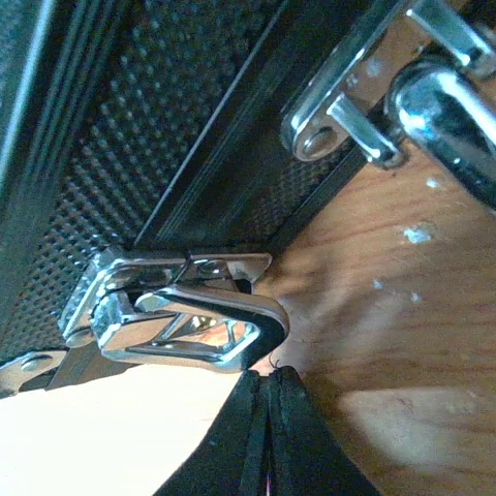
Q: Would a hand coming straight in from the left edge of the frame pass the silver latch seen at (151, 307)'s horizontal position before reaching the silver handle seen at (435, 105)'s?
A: yes
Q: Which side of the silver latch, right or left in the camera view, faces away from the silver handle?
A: left
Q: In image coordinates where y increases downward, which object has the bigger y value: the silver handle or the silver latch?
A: the silver latch
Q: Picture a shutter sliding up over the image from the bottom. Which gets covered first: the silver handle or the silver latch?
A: the silver latch
